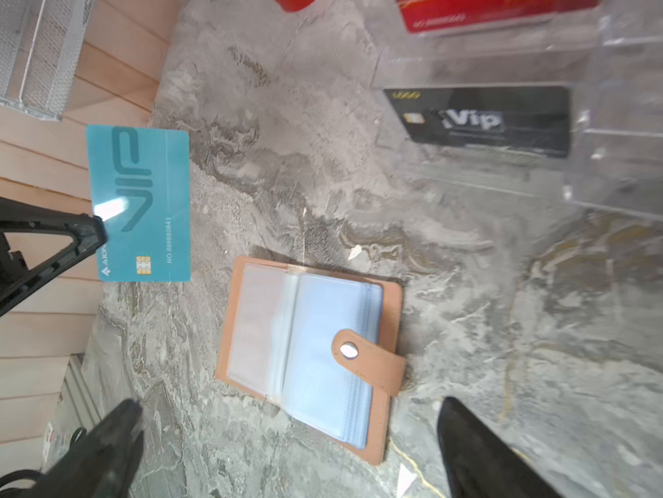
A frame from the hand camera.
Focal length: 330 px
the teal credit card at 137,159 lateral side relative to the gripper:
Left.
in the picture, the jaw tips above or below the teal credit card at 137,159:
Below.
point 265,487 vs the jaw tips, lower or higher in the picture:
Lower.
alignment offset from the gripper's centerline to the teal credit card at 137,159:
Left 9 cm, then up 4 cm.
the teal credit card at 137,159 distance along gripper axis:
12 cm.
